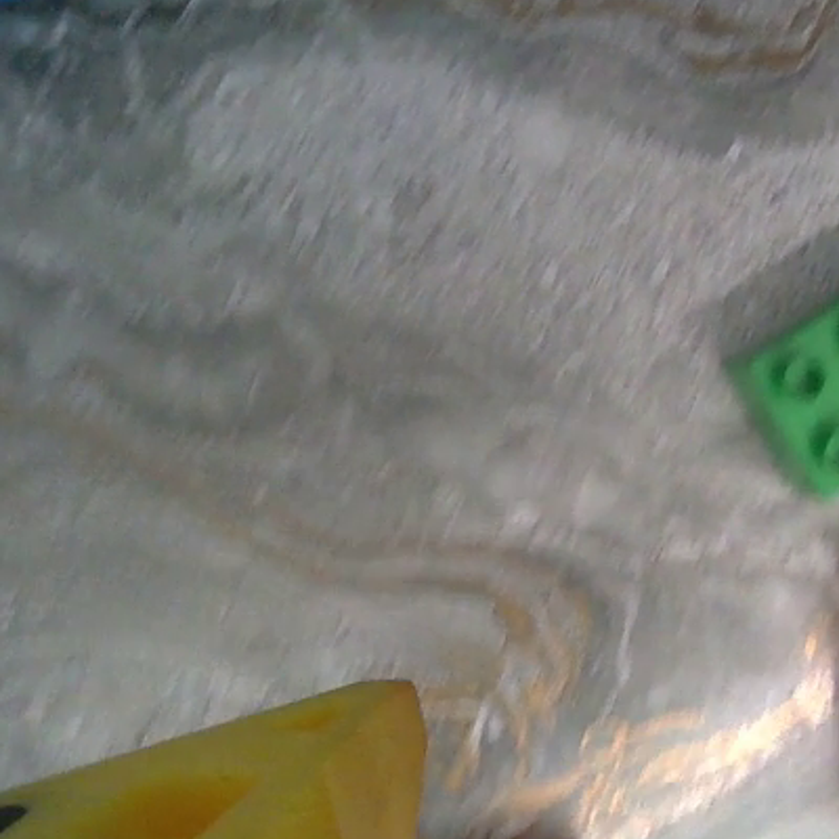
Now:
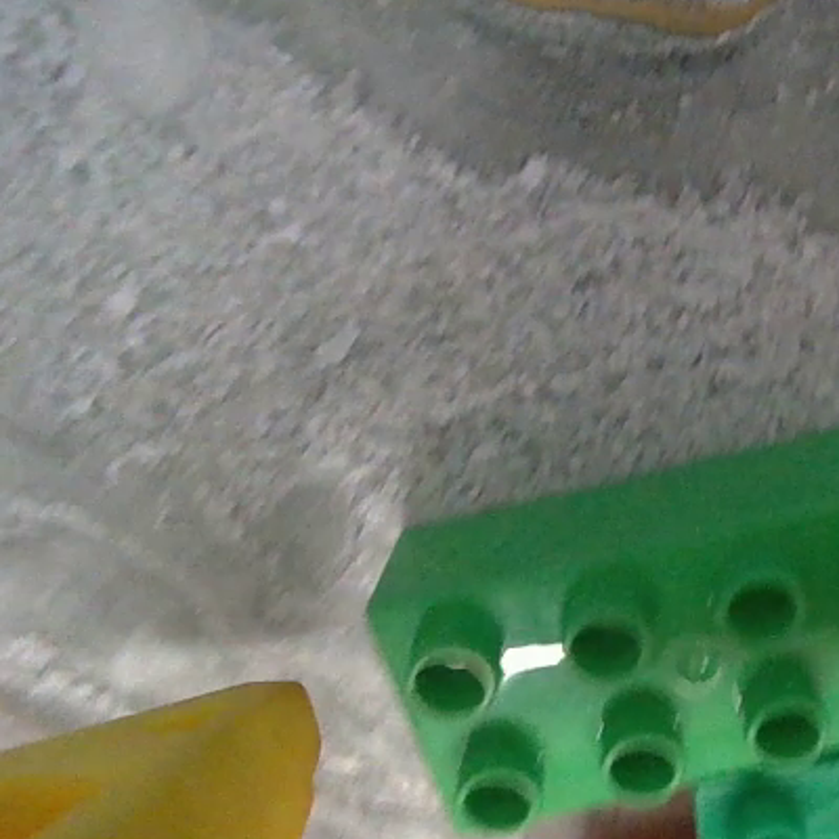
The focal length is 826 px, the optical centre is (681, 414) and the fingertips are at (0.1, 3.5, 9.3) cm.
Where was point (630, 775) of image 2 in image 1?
out of view
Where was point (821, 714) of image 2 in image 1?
out of view
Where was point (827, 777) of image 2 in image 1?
out of view
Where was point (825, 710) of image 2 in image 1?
out of view
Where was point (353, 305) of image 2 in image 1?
[664, 245]
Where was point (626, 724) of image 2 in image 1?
out of view
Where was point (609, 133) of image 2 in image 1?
[764, 120]
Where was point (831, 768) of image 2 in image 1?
out of view
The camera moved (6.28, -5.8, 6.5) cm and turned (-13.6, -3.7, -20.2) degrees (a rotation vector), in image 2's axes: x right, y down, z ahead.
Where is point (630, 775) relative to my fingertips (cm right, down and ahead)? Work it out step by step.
Match in image 1: out of view, so can't triangulate
Estimated depth ~ 9.1 cm
Right of the camera = (x - centre x) * depth / focal length = (630 - 681) * 9.1 / 826 = -0.6 cm
Down from the camera = (y - centre y) * depth / focal length = (775 - 414) * 9.1 / 826 = 4.0 cm
From the fingertips = (right, down, depth) - fingertips = (-0.6, 4.0, 9.1) - (0.1, 3.5, 9.3) = (-0.7, 0.5, -0.2) cm
Between the fingers? yes
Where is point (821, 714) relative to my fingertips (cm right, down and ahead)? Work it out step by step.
Match in image 1: out of view, so can't triangulate
Estimated depth ~ 8.8 cm
Right of the camera = (x - centre x) * depth / focal length = (821 - 681) * 8.8 / 826 = 1.5 cm
Down from the camera = (y - centre y) * depth / focal length = (714 - 414) * 8.8 / 826 = 3.2 cm
From the fingertips = (right, down, depth) - fingertips = (1.5, 3.2, 8.8) - (0.1, 3.5, 9.3) = (1.4, -0.3, -0.5) cm
Between the fingers? yes
